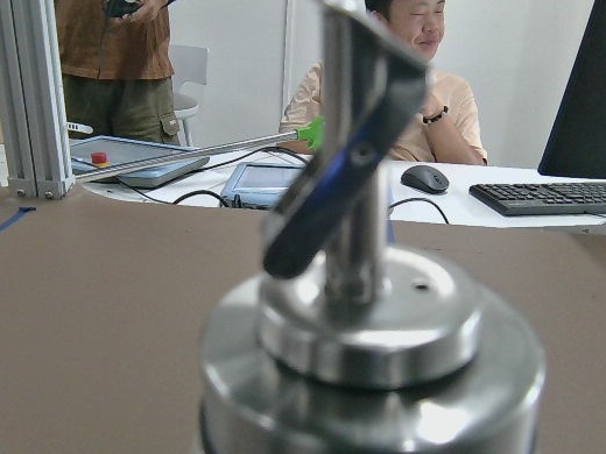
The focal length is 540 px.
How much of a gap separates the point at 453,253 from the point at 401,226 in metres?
0.081

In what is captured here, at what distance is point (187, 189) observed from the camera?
1.006 metres

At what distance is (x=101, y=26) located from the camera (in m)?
1.549

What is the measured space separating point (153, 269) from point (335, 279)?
371mm

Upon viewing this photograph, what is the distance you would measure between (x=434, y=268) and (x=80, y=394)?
0.258m

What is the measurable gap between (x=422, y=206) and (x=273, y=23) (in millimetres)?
1643

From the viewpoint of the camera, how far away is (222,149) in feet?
3.427

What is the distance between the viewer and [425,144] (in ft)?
4.503

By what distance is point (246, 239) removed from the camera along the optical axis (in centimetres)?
55.8

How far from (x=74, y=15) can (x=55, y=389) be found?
1.478m

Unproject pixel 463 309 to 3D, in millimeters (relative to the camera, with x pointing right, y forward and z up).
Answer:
(40, 134, -20)

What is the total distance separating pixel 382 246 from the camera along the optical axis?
14.0 centimetres

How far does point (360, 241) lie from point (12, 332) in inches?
13.19

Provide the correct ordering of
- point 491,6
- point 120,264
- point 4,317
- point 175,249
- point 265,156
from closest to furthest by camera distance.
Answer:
1. point 4,317
2. point 120,264
3. point 175,249
4. point 265,156
5. point 491,6

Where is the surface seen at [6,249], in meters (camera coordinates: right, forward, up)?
(-0.277, 0.501, -0.021)

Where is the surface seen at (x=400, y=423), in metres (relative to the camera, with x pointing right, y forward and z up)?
(0.022, 0.119, -0.044)

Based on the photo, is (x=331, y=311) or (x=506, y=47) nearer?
(x=331, y=311)

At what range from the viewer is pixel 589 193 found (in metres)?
1.058

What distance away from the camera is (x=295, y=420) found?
4.75 inches

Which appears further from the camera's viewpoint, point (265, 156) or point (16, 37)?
point (265, 156)

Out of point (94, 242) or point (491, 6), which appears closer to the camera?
point (94, 242)

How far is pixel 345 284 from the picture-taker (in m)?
0.138

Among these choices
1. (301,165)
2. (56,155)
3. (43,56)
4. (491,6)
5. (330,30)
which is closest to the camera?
(330,30)
